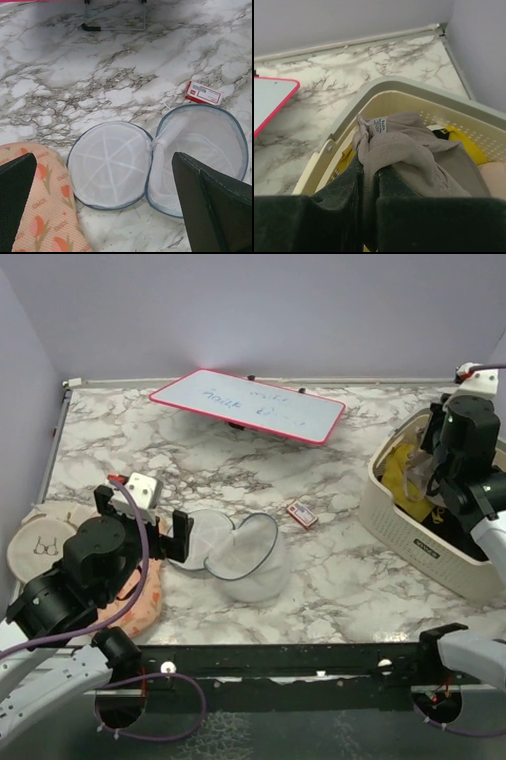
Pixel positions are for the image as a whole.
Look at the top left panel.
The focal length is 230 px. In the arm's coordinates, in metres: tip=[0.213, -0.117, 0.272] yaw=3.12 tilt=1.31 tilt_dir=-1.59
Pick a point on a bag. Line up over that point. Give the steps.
Bag: at (103, 158)
Where the gripper would land: (111, 203)
Error right in the image ≈ -0.015 m
Error up in the image ≈ 0.072 m
Image right, in the arm's axes = (cos(yaw), sin(yaw)) = (cos(3.12), sin(3.12)) = (-1.000, 0.022)
Image up, in the arm's axes = (-sin(yaw), cos(yaw)) = (-0.022, -1.000)
Move = error right × image right + error up × image up = -0.015 × (-1.000, 0.022) + 0.072 × (-0.022, -1.000) = (0.013, -0.072) m
Target = tip + move = (0.213, -0.117) + (0.013, -0.072) = (0.226, -0.189) m
Distance to move = √(0.013² + (-0.072)²) = 0.073 m
Lined up before the move (within 0.02 m)? 0.073 ≥ 0.02, so no
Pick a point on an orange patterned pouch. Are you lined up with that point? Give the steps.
Orange patterned pouch: at (37, 210)
Where the gripper would land: (111, 203)
Error right in the image ≈ -0.111 m
Error up in the image ≈ -0.014 m
Image right, in the arm's axes = (cos(yaw), sin(yaw)) = (cos(3.12), sin(3.12)) = (-1.000, 0.022)
Image up, in the arm's axes = (-sin(yaw), cos(yaw)) = (-0.022, -1.000)
Move = error right × image right + error up × image up = -0.111 × (-1.000, 0.022) + (-0.014) × (-0.022, -1.000) = (0.111, 0.012) m
Target = tip + move = (0.213, -0.117) + (0.111, 0.012) = (0.324, -0.105) m
Distance to move = √(0.111² + 0.012²) = 0.112 m
Lined up (within 0.02 m)? 0.112 ≥ 0.02, so no
